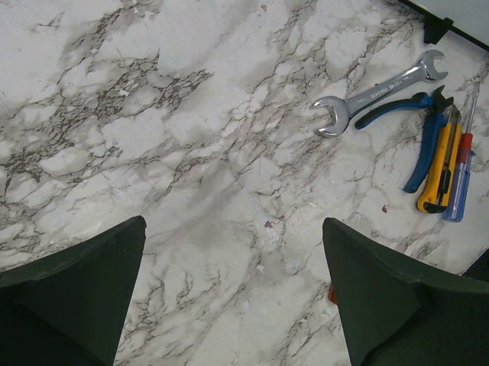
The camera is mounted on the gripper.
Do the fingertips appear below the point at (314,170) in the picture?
yes
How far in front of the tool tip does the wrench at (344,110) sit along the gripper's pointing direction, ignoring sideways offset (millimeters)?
212
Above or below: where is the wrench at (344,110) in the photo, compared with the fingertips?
above
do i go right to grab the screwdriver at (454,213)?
yes
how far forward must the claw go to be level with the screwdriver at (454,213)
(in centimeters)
13.3
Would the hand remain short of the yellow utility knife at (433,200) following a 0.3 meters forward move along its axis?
no
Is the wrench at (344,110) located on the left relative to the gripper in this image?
no
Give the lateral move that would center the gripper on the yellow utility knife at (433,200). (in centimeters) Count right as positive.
+23.7
